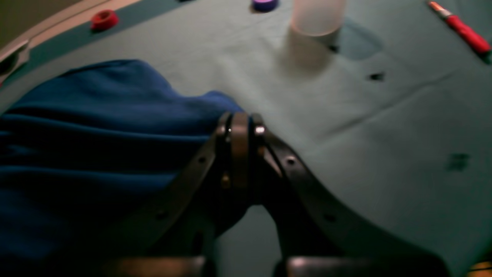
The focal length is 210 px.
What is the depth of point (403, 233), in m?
0.180
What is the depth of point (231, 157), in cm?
9.5
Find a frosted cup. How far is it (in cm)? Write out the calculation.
Pixel: (316, 21)
Edge pixels: (291, 18), (343, 18)
Span in the image = 343 - 291 = 52 px
Actual span ≈ 7.7 cm
Distance from the camera = focal length × actual span / span in the image = 210 × 7.7 / 52 = 31.1 cm
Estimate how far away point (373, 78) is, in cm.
27.3
